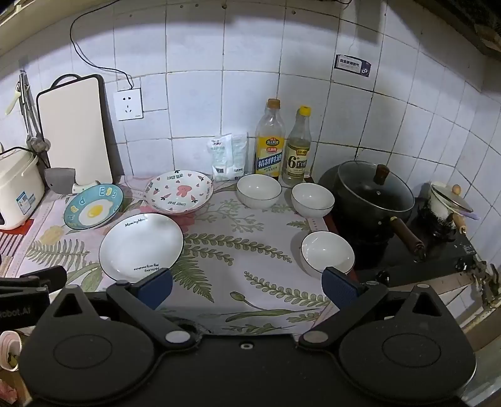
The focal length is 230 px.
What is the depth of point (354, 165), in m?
0.644
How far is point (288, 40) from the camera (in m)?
0.472
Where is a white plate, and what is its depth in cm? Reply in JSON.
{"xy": [145, 243], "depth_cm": 51.0}
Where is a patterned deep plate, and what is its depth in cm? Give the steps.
Position in the image: (180, 191)
Endpoints: (144, 197), (213, 186)
Size in the image = sqrt((213 - 144)**2 + (197 - 186)**2) = 70 px
True size ~ 19.8 cm
Depth = focal length * true size / size in the image = 230 * 19.8 / 70 = 65.1 cm
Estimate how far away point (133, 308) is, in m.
0.065
